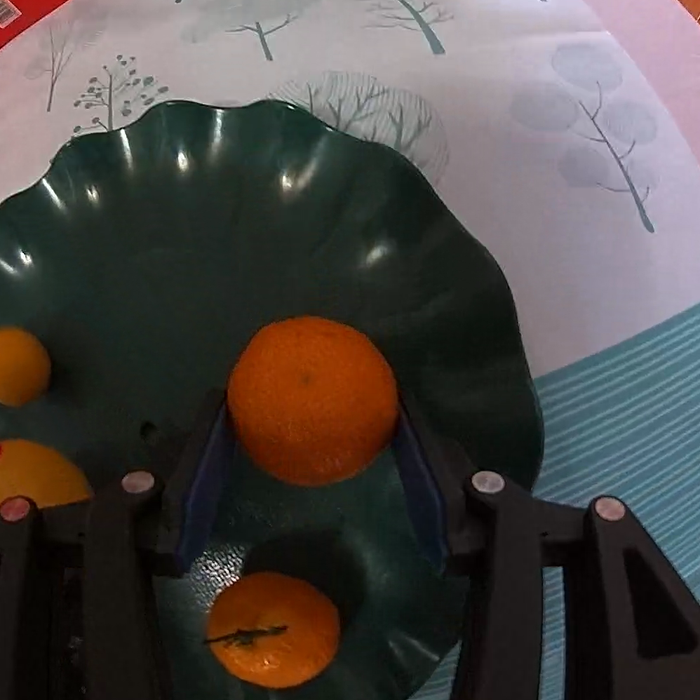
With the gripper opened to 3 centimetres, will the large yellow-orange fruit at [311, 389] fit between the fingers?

No

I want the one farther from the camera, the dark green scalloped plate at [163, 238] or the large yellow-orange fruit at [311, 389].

The dark green scalloped plate

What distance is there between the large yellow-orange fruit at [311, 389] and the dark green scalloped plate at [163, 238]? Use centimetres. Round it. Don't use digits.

Nine centimetres

